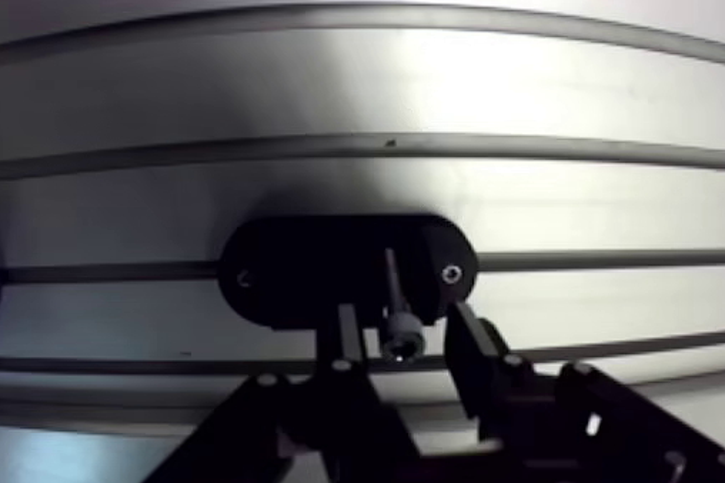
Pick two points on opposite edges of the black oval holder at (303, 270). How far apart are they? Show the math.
Physical size ≈ 10.5 cm
Edges: (217, 274), (478, 269)
Apparent size = √((478 - 217)² + (274 - 269)²) = 261 px
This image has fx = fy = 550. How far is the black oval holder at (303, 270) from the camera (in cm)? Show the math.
Depth = focal length × physical size / apparent size = 550 × 10.5 / 261 = 22.1 cm
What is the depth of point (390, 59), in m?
0.19
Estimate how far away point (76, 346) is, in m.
0.24
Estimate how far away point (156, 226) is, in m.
0.22
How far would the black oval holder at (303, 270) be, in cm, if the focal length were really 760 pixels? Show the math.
Depth = focal length × physical size / apparent size = 760 × 10.5 / 261 = 30.6 cm
